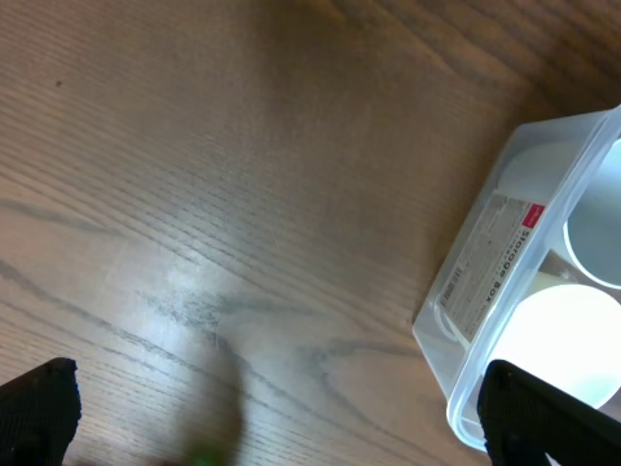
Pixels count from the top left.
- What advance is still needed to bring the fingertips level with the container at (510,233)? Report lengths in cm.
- About 12.5 cm
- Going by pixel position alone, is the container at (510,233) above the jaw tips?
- Yes
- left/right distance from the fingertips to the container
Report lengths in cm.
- Right 12.4 cm
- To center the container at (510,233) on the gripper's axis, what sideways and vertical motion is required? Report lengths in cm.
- Right 12.4 cm / down 2.4 cm
